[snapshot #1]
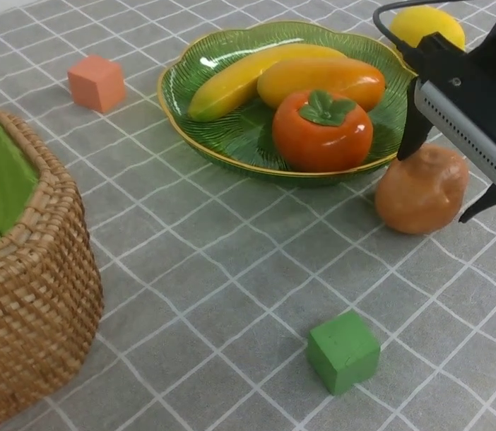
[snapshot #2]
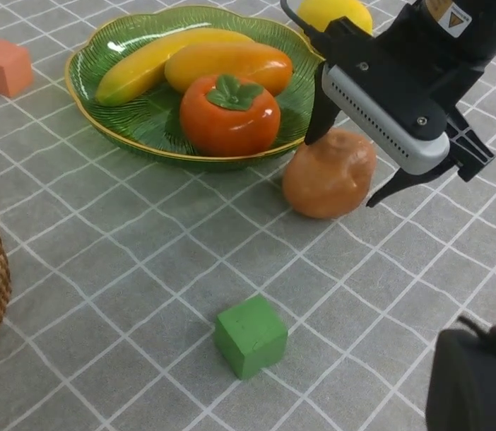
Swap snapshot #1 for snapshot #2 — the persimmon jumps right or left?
Left
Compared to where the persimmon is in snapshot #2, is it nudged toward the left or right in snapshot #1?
Right
